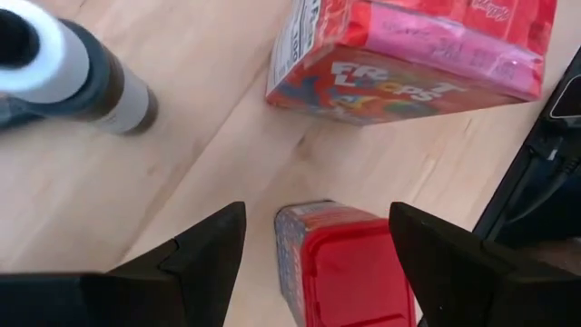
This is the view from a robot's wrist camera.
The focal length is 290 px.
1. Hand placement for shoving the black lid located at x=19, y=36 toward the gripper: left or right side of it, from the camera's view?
Left
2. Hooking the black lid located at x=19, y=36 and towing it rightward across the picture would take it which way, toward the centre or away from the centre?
Toward the centre
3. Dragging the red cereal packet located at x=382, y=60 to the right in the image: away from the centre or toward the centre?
Away from the centre
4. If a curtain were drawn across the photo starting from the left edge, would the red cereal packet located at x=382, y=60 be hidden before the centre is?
No
